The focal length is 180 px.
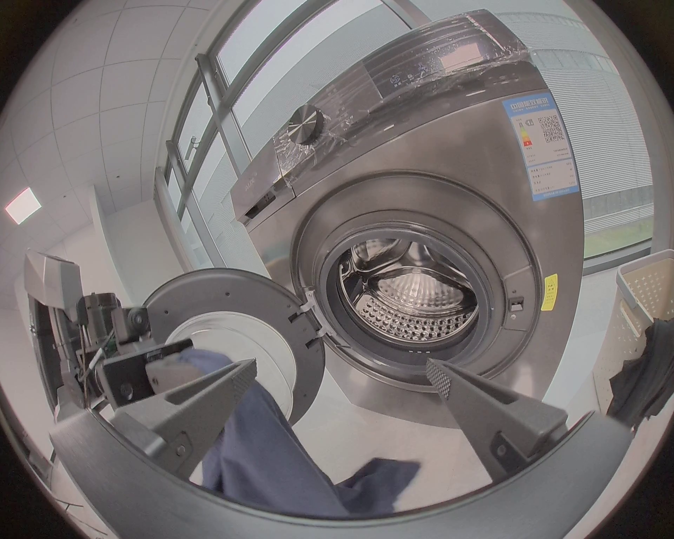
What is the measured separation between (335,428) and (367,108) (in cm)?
86.0

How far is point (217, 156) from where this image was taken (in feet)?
4.905

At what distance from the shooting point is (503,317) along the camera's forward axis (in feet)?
0.660

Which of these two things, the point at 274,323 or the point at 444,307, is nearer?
the point at 274,323

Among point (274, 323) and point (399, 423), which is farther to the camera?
point (399, 423)

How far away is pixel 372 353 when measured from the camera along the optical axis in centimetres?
39.9

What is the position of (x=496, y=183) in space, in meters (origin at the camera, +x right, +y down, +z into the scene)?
(0.168, -0.091, 0.143)

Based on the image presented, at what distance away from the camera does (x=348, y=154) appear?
8.37 inches

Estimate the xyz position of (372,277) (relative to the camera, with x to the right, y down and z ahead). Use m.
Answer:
(0.130, 0.033, 0.662)

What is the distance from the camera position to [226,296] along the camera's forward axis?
0.315 meters

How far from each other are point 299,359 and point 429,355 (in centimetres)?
28.8

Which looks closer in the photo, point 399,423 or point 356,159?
point 356,159

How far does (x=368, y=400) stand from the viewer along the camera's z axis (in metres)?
0.512

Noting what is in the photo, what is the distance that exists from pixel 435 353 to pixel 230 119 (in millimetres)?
2027

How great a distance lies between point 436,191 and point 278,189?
0.249 m

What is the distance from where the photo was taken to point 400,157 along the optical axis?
18.6 cm

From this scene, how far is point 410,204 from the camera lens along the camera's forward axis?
0.214 meters
